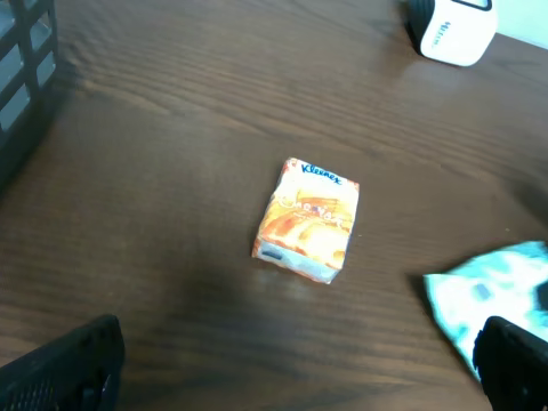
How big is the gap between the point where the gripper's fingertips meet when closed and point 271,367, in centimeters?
11.2

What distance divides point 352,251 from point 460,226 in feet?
0.35

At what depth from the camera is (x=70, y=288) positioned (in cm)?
19.3

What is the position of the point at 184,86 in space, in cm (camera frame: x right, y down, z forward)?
(-7.1, -9.5, 29.9)

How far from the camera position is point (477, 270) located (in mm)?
241

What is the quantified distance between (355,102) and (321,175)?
0.14 metres

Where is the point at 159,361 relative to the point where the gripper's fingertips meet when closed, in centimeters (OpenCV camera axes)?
(-6.1, 4.2, 8.9)

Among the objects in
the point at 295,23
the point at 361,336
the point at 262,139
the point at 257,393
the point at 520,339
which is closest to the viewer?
the point at 520,339

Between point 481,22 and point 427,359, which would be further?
point 481,22

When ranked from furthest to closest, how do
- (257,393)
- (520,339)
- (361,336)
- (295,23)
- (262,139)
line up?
(295,23) > (262,139) > (361,336) > (257,393) > (520,339)

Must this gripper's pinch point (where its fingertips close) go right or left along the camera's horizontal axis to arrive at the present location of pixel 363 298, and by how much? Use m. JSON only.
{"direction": "right", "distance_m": 0.052}

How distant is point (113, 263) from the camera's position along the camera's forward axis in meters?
0.20

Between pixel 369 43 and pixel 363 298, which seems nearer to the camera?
pixel 363 298

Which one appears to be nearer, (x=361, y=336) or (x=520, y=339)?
(x=520, y=339)

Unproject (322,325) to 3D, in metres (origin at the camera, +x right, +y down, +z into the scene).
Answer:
(0.028, 0.070, 0.214)

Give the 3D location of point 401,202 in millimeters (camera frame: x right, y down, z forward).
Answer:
(101, -2, 287)

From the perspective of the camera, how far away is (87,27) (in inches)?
12.19

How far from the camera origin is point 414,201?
29.2 cm

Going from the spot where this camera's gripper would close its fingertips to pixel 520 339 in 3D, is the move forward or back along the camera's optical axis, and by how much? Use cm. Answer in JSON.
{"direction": "back", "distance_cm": 2.2}

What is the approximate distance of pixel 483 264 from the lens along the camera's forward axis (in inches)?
9.67

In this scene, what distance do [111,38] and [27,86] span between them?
0.455 feet

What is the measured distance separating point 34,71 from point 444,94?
14.95 inches

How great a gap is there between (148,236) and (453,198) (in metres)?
0.24

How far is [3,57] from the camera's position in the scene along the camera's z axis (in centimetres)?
16.7

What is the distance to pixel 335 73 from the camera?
367mm

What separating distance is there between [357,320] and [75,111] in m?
0.23

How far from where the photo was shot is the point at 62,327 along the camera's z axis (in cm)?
18.2
